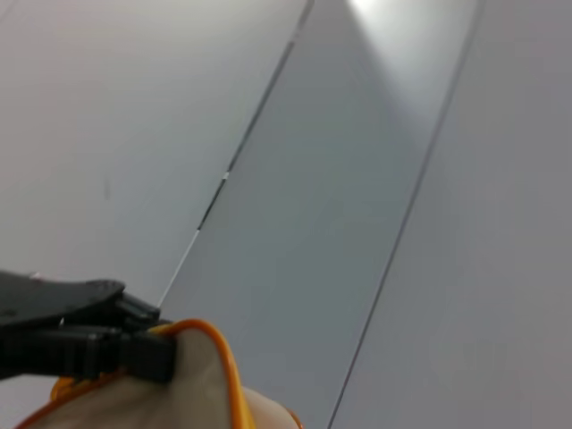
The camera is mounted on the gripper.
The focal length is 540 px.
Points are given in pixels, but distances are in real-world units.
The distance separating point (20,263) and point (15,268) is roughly 0.9 cm.
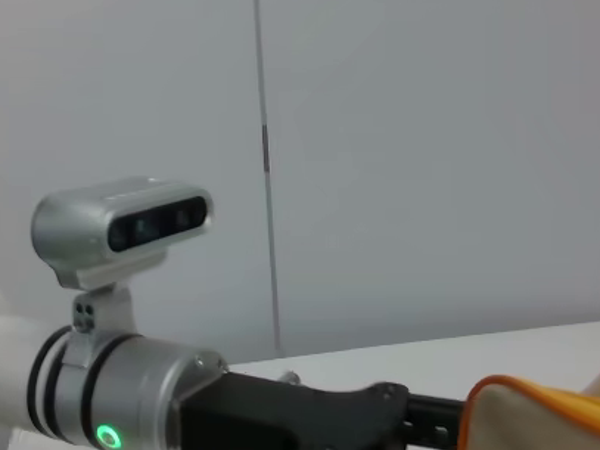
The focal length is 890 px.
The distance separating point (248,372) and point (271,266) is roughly 10.4 cm.
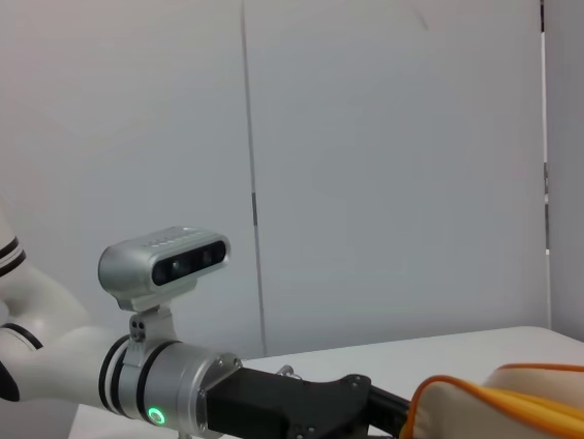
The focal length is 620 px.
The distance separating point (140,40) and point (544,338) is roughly 66.0 cm.
